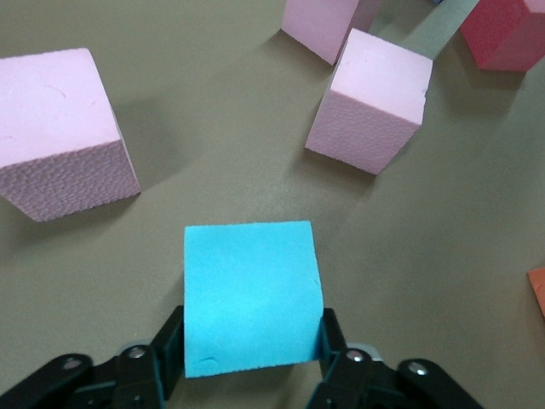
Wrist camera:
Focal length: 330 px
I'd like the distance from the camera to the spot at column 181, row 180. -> 219 mm or so.
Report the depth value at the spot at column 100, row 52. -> Around 250 mm.
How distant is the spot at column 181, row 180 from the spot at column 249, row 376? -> roughly 126 mm
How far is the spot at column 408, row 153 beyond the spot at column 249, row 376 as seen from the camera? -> The spot at column 408, row 153 is farther by 85 mm.
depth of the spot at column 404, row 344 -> Close to 200 mm.
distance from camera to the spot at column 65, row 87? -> Somewhere near 163 mm.
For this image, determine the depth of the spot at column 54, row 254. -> Approximately 186 mm.
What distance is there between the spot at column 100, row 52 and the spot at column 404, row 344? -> Close to 297 mm.
